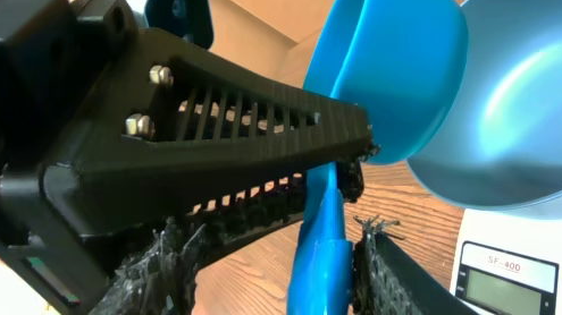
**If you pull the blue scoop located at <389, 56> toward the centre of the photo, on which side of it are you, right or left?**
left

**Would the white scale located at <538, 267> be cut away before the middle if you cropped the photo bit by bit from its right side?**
yes

